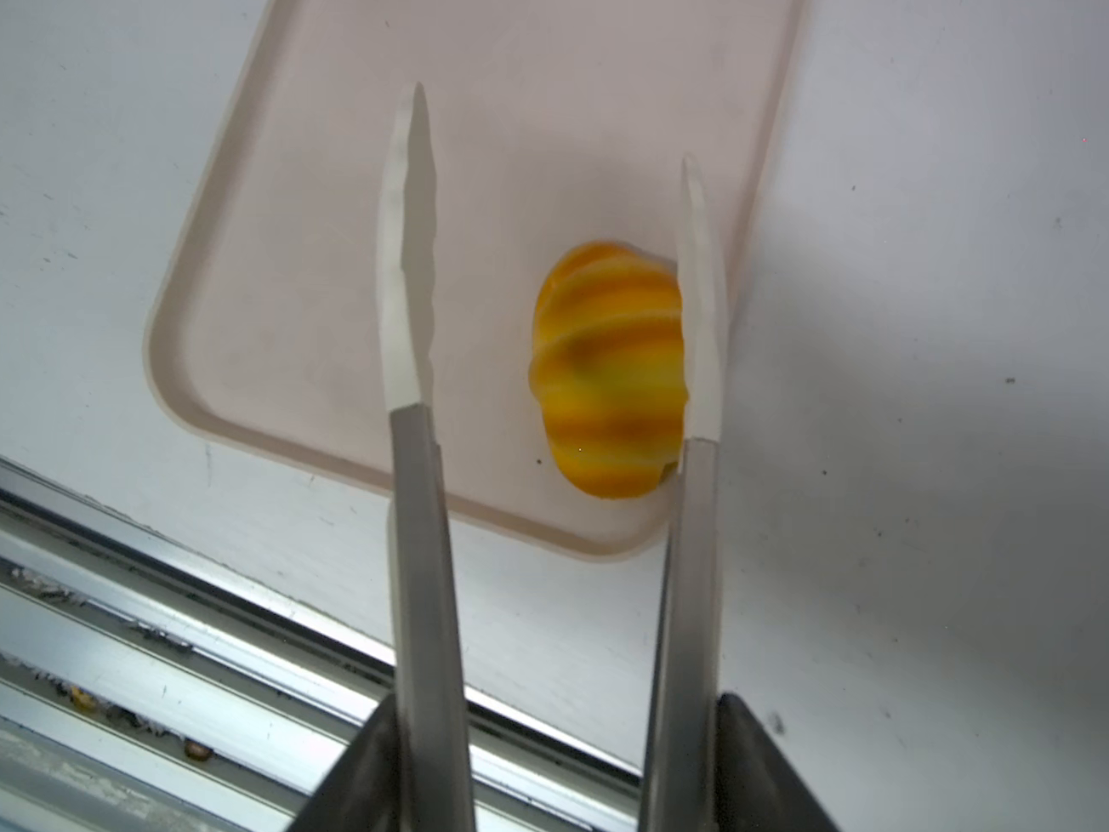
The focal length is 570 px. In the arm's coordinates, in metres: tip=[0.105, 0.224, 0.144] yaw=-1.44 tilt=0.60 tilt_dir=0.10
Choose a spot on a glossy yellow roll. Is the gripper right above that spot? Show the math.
Glossy yellow roll: pixel (606, 367)
Going straight down, the gripper lands at: (545, 580)
Error right in the picture ≈ 0.020 m
Error up in the picture ≈ 0.074 m
Picture right, in the arm's axes = (cos(yaw), sin(yaw)) = (cos(-1.44), sin(-1.44)) = (0.130, -0.991)
Picture up, in the arm's axes = (-sin(yaw), cos(yaw)) = (0.991, 0.130)
Move = error right · picture right + error up · picture up = 0.020 · (0.130, -0.991) + 0.074 · (0.991, 0.130) = (0.076, -0.010) m
New position = tip + move = (0.105, 0.224) + (0.076, -0.010) = (0.181, 0.214) m
Length of the move = √(0.076² + (-0.010)²) = 0.077 m
Lined up (within 0.02 m)? 0.077 ≥ 0.02, so no
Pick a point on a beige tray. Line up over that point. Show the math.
Beige tray: pixel (588, 19)
Going straight down, the gripper lands at: (545, 580)
Error right in the picture ≈ 0.017 m
Error up in the picture ≈ 0.230 m
Picture right, in the arm's axes = (cos(yaw), sin(yaw)) = (cos(-1.44), sin(-1.44)) = (0.130, -0.991)
Picture up, in the arm's axes = (-sin(yaw), cos(yaw)) = (0.991, 0.130)
Move = error right · picture right + error up · picture up = 0.017 · (0.130, -0.991) + 0.230 · (0.991, 0.130) = (0.230, 0.013) m
New position = tip + move = (0.105, 0.224) + (0.230, 0.013) = (0.335, 0.237) m
Length of the move = √(0.230² + 0.013²) = 0.230 m
Lined up to begin with (within 0.02 m)? 0.230 ≥ 0.02, so no
